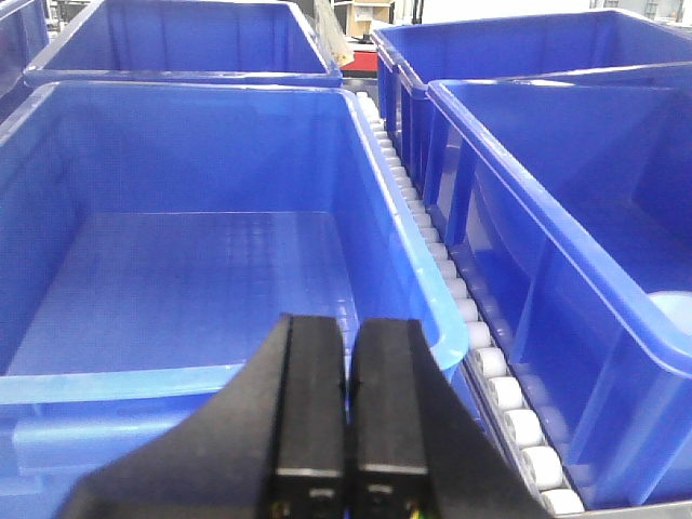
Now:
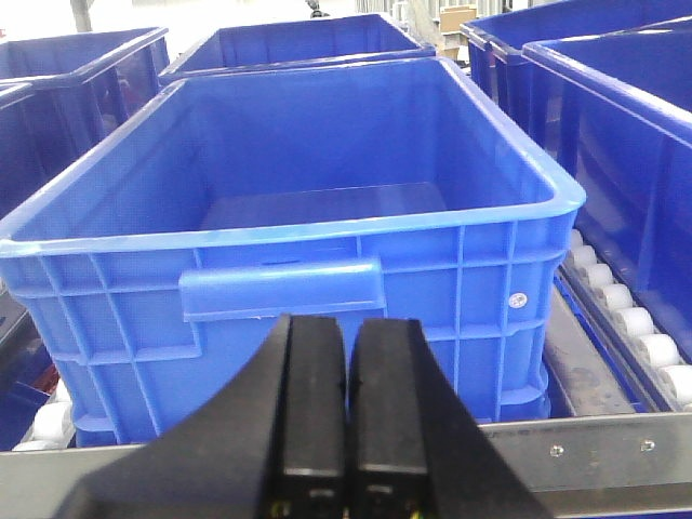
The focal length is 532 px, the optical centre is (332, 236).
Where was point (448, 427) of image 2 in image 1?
on the gripper
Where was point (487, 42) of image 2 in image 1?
[395, 64]
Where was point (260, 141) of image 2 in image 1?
[144, 157]
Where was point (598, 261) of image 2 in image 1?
[479, 317]
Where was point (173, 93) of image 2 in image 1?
[38, 105]
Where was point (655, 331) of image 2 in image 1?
[523, 405]
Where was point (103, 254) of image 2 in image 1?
out of view
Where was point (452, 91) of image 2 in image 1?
[354, 138]
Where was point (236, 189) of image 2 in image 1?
[114, 206]
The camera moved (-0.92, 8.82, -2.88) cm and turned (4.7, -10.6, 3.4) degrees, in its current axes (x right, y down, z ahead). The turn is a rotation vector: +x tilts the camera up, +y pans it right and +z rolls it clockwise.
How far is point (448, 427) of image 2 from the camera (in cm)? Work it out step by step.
Match in image 1: it moves with the camera, so can't triangulate
Depth by eye ≈ 8.5 cm
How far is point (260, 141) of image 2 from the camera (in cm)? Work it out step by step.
Match in image 1: (144, 157)
Lens distortion: small
Without the rotation = (144, 157) rotated by (-4.7, 10.6, -3.4) degrees = (247, 212)
Disparity in y = 212 - 141 = 71 px
Pixels from centre = 212 - 236 = -24 px
Depth = (focal length · move down - pixels from centre · move ahead) / disparity = (532 · 8.82 - (-24) · (-2.88)) / 71 = (4692.24 - 69.12) / 71 = 4623.12 / 71 = 65.1 cm
